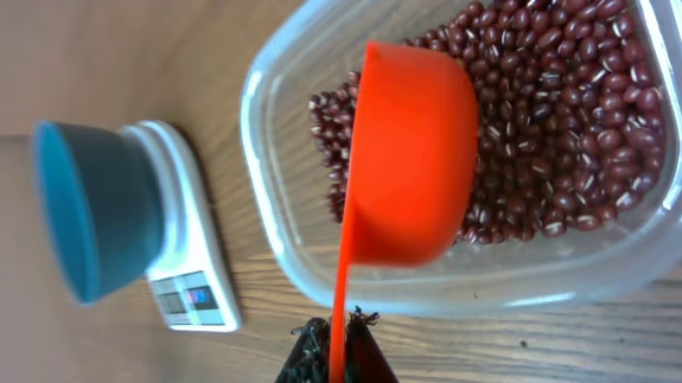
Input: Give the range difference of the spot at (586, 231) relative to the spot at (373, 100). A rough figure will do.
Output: about 22 mm
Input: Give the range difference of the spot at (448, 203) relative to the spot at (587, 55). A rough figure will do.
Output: about -23 mm
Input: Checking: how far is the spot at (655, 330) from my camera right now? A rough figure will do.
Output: about 143 mm
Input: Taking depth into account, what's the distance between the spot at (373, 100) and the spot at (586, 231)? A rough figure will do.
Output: about 82 mm
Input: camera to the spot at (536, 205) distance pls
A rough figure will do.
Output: about 132 mm
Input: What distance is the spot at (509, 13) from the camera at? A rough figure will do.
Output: about 139 mm
